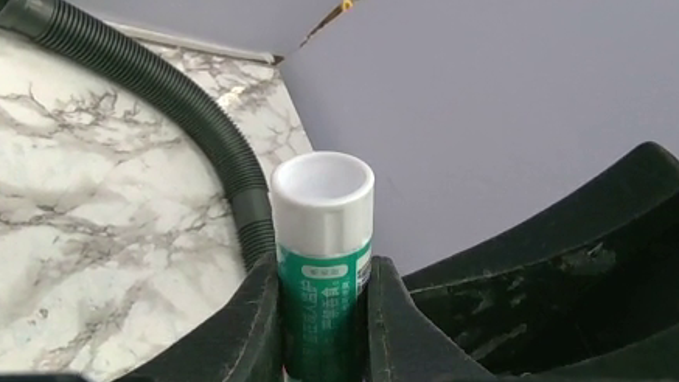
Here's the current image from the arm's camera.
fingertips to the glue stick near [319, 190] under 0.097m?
Yes.
